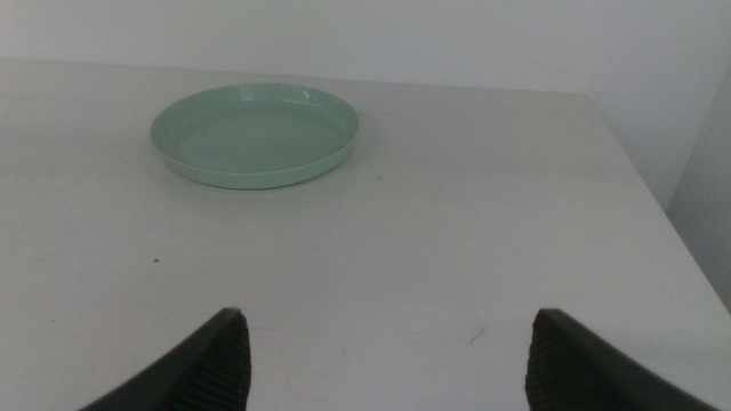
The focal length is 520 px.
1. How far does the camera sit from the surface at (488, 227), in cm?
38.7 cm
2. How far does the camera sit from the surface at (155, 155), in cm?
45.3 cm
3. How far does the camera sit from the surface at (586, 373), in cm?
9.1 cm
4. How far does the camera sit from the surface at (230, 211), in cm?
39.1 cm
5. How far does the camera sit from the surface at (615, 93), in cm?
60.2 cm
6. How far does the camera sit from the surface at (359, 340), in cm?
29.6 cm
